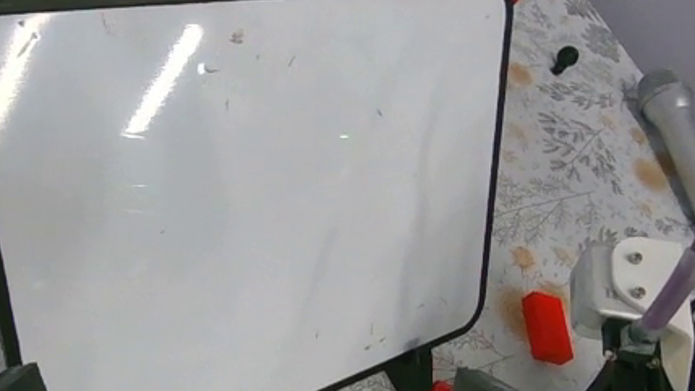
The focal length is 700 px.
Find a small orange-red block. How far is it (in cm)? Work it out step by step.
Position in the image: (545, 313)
Endpoints: (540, 292), (554, 364)
Apparent span = sqrt((554 - 540)^2 + (364 - 292)^2) = 73 px
Real span ≈ 5.4 cm
Distance = focal length * real span / apparent span = 700 * 5.4 / 73 = 51.8 cm
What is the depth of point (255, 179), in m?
0.313
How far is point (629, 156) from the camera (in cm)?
67.7
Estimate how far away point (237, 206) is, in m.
0.313
